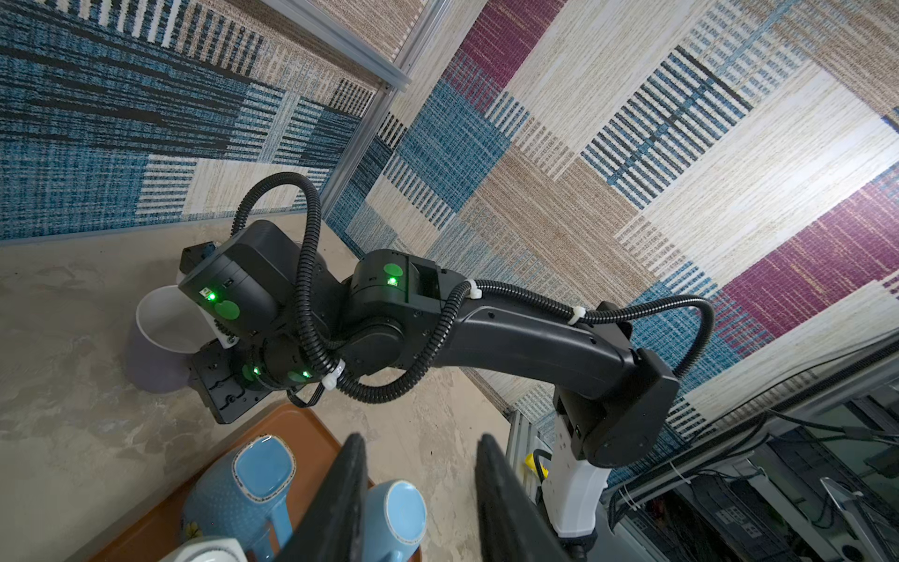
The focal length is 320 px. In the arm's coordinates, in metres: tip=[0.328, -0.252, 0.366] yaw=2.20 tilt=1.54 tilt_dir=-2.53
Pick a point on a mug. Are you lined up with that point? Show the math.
Mug: at (239, 494)
Where the gripper would land, going straight down: below the picture
Error right in the picture ≈ -0.022 m
Error up in the picture ≈ 0.088 m
Picture right, in the arm's axes = (cos(yaw), sin(yaw)) = (cos(2.20), sin(2.20)) = (-0.589, 0.808)
Picture up, in the arm's axes = (-sin(yaw), cos(yaw)) = (-0.808, -0.589)
Move = error right × picture right + error up × picture up = -0.022 × (-0.589, 0.808) + 0.088 × (-0.808, -0.589) = (-0.058, -0.070) m
Goal = tip + move = (0.328, -0.252) + (-0.058, -0.070) = (0.270, -0.322) m
Length of the move = √((-0.058)² + (-0.070)²) = 0.091 m
Lined up (within 0.02 m)? 0.091 ≥ 0.02, so no
